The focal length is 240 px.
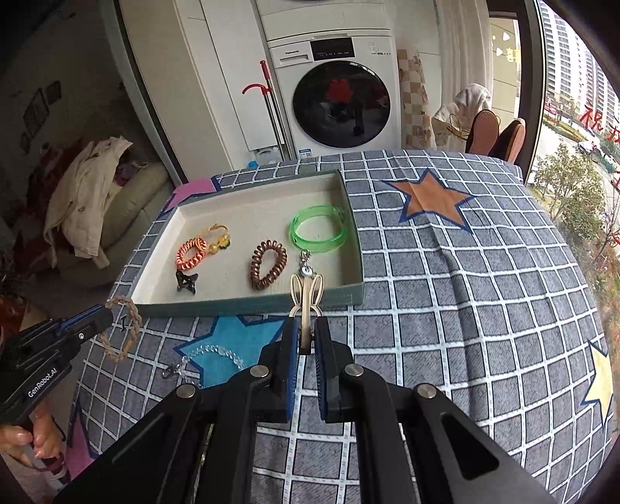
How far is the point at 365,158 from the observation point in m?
0.413

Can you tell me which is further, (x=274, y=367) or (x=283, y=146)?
(x=283, y=146)

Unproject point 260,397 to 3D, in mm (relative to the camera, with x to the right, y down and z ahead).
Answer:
(-14, 42, 66)

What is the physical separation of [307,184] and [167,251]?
24.9 centimetres

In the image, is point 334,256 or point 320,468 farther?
point 334,256

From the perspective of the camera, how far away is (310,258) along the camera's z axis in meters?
0.275

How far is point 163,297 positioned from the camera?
28.5 centimetres

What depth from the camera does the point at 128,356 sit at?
0.235m

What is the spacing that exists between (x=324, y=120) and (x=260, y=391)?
4.162 feet

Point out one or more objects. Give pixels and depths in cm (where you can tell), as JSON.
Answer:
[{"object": "beige rabbit-ear hair clip", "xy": [306, 295], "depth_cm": 14.1}, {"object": "clear bead bracelet", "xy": [211, 355]}, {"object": "checked tablecloth", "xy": [446, 291], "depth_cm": 21.4}]

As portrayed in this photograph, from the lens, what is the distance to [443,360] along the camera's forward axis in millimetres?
172

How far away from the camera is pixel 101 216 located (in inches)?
30.68

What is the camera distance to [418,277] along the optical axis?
0.232 m

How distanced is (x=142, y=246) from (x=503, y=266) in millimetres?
579

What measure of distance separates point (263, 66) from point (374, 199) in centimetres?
85.9

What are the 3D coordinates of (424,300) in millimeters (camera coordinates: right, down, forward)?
(121, 35, 215)

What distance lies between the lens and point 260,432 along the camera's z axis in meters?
0.164

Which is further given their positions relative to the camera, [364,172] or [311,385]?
[364,172]
